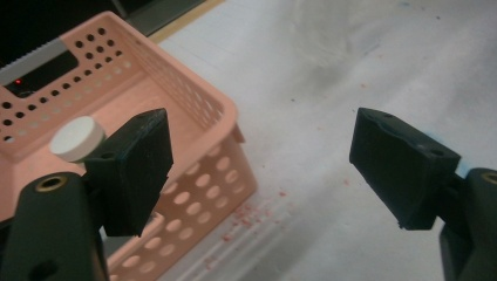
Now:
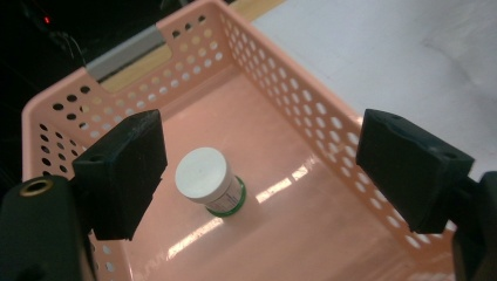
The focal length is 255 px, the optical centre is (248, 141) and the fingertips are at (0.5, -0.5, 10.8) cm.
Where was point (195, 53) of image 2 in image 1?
[102, 61]
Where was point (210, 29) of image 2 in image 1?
[112, 40]
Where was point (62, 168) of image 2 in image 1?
out of view
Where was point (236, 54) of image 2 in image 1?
[141, 63]
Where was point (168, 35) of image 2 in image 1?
[71, 45]
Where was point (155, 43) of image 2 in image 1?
[59, 53]
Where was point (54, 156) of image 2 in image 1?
out of view
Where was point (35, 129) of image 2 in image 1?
out of view
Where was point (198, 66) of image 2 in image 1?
[108, 73]
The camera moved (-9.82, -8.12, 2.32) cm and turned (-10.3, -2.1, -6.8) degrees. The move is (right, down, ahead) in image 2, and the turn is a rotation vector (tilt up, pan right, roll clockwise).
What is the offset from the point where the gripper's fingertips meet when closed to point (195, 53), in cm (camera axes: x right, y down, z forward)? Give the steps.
Match in image 1: (102, 61)
Lens distortion: small
Corrected for the turn = (102, 61) rotated by (10.3, 2.1, 6.8) degrees = (117, -9)
Shift in x = 117 - 195 = -78 px
Pixels from centre = 117 - 248 = -131 px
Depth = (focal length × move right - pixels from centre × move ahead) / shift = (255 × (-9.82) - (-131) × 2.32) / (-78) = (-2504.1 - (-303.92)) / (-78) = -2200.18 / (-78) = 28.2 cm
Right of the camera ≈ -6.0 cm
Down from the camera ≈ -9.8 cm
Offset = (right, down, depth) - fingertips = (-6.0, -9.8, 28.2) - (0.5, -0.5, 10.8) = (-6.5, -9.3, 17.4) cm
Between the fingers? no
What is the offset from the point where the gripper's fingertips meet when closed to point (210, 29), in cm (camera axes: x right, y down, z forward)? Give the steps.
Match in image 1: (112, 40)
Lens distortion: small
Corrected for the turn = (112, 40) rotated by (10.3, 2.1, 6.8) degrees = (128, -32)
Shift in x = 128 - 210 = -82 px
Pixels from centre = 128 - 248 = -120 px
Depth = (focal length × move right - pixels from centre × move ahead) / shift = (255 × (-9.82) - (-120) × 2.32) / (-82) = (-2504.1 - (-278.4)) / (-82) = -2225.7 / (-82) = 27.1 cm
Right of the camera = (x - centre x) × depth / focal length = (210 - 248) × 27.1 / 255 = -4.0 cm
Down from the camera = (y - centre y) × depth / focal length = (29 - 141) × 27.1 / 255 = -11.9 cm
Offset = (right, down, depth) - fingertips = (-4.0, -11.9, 27.1) - (0.5, -0.5, 10.8) = (-4.5, -11.4, 16.3) cm
Between the fingers? no
